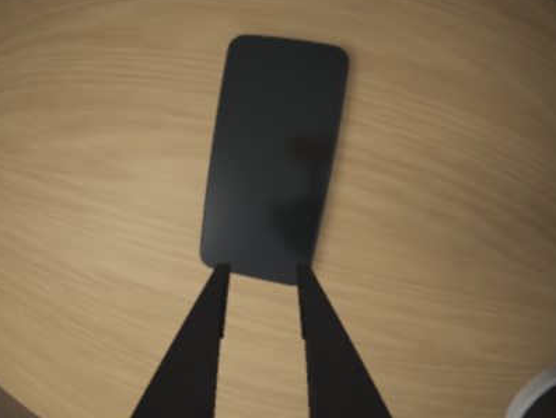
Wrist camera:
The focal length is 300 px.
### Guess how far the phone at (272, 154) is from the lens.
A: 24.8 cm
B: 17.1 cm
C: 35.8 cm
B

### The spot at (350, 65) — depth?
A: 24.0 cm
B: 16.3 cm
B

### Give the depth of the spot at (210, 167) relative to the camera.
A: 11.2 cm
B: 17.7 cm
B

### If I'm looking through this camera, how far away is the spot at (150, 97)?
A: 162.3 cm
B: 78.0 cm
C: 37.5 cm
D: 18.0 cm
D

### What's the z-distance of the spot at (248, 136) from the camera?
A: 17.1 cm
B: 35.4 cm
A

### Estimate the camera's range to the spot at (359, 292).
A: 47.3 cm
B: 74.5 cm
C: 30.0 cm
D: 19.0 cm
D

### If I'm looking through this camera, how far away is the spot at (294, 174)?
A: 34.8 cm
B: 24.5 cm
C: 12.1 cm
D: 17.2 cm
D

